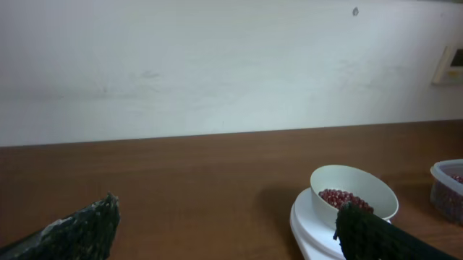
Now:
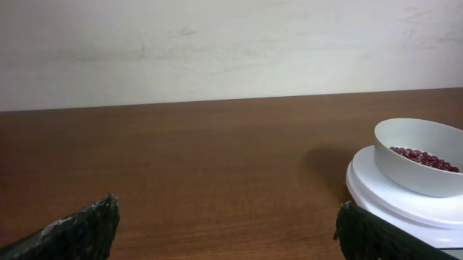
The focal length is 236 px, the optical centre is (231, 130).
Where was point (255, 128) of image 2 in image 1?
[214, 167]
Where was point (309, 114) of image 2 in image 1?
[264, 151]
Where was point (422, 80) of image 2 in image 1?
[359, 118]
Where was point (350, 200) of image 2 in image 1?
[292, 241]
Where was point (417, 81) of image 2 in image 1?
[355, 119]
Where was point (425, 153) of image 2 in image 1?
[351, 194]
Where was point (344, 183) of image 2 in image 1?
[289, 223]
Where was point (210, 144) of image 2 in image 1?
[172, 185]
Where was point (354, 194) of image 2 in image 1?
[296, 235]
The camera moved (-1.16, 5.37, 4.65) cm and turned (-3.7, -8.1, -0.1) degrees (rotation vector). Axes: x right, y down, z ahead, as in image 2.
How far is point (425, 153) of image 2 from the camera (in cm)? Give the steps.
Same point in image 1: (351, 194)
Lens distortion: small
Without the rotation = (351, 194) rotated by (3.7, 8.1, 0.1) degrees = (394, 183)
Shift in x = 394 − 425 = -31 px
Pixels from centre = 394 − 231 = 163 px
Depth = (focal length × move right − pixels from centre × move ahead) / shift = (236 × (-1.16) − 163 × 4.65) / (-31) = (-273.76 − 757.95) / (-31) = -1031.71 / (-31) = 33.3 cm
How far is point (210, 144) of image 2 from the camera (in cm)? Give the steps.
Same point in image 1: (172, 185)
Lens distortion: small
Without the rotation = (172, 185) rotated by (3.7, 8.1, 0.1) degrees = (207, 168)
Shift in y = 168 − 144 = 24 px
Pixels from centre = 168 − 130 = 38 px
Depth = (focal length × move down − pixels from centre × move ahead) / shift = (236 × 5.37 − 38 × 4.65) / 24 = (1267.32 − 176.7) / 24 = 1090.62 / 24 = 45.4 cm
